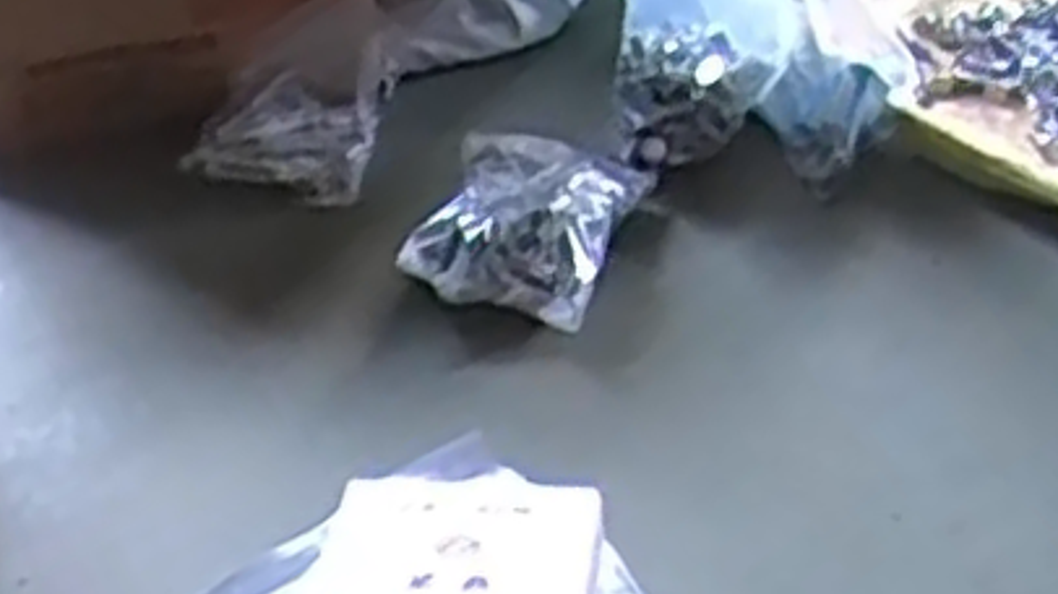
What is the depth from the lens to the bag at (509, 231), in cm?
117.6
